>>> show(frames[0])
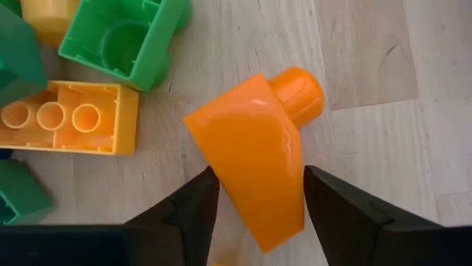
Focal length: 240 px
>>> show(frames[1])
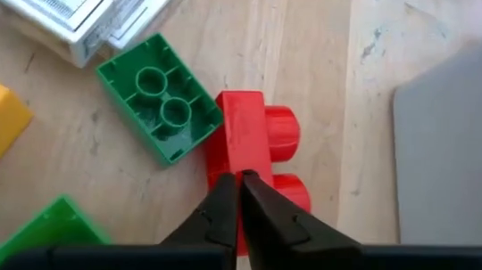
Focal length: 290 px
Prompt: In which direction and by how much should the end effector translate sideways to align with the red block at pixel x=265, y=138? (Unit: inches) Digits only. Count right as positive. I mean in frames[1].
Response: 0.4

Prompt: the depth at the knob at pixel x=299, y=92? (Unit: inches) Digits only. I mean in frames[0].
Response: 3.9

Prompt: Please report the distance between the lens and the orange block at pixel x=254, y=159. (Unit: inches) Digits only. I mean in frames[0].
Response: 3.7

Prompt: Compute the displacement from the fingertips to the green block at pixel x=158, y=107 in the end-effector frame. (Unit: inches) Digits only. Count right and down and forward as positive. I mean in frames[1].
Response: (-1.1, -1.2, 0.0)

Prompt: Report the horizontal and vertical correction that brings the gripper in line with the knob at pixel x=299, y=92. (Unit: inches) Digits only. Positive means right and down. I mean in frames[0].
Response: (0.6, -1.5)

